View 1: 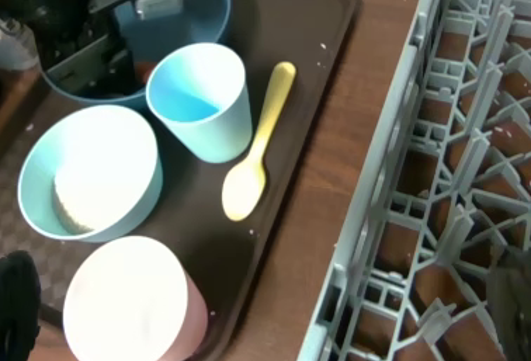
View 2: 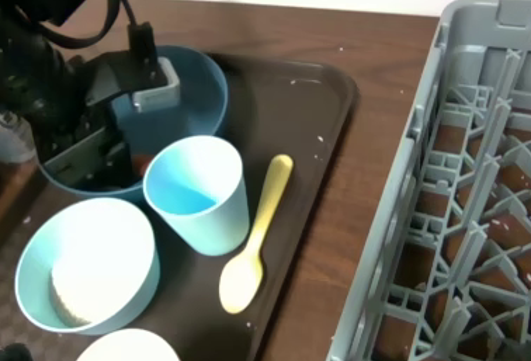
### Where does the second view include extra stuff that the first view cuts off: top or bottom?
Top.

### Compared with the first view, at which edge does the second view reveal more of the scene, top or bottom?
Top.

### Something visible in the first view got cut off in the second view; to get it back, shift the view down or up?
Down.

